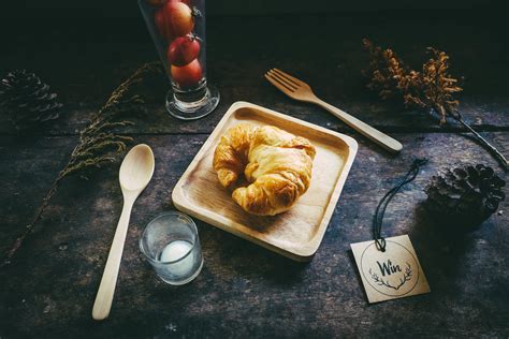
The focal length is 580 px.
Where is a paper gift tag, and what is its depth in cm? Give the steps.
Location: (390, 269)
Endpoints: (350, 246), (428, 291)
Size in the image = √((428 − 350)² + (291 − 246)²) = 90 px
Physical size ≈ 8.9 cm
Depth = focal length × physical size ÷ size in the image = 580 × 8.9 ÷ 90 = 57.4 cm
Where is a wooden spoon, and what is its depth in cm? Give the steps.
Location: (131, 191)
Endpoints: (99, 318), (144, 144)
Size in the image = √((144 − 99)² + (318 − 144)²) = 180 px
Physical size ≈ 19.4 cm
Depth = focal length × physical size ÷ size in the image = 580 × 19.4 ÷ 180 = 62.5 cm
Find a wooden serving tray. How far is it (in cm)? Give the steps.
Location: (286, 224)
Endpoints: (172, 194), (344, 183)
Size in the image = √((344 − 172)² + (194 − 183)²) = 172 px
Physical size ≈ 18.1 cm
Depth = focal length × physical size ÷ size in the image = 580 × 18.1 ÷ 172 = 61.0 cm
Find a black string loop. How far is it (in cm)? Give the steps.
Location: (388, 200)
Endpoints: (375, 241), (417, 159)
Size in the image = √((417 − 375)² + (241 − 159)²) = 92 px
Physical size ≈ 9.8 cm
Depth = focal length × physical size ÷ size in the image = 580 × 9.8 ÷ 92 = 61.8 cm
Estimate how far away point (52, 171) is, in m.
0.65
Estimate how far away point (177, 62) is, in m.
0.64
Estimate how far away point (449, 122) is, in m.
0.67
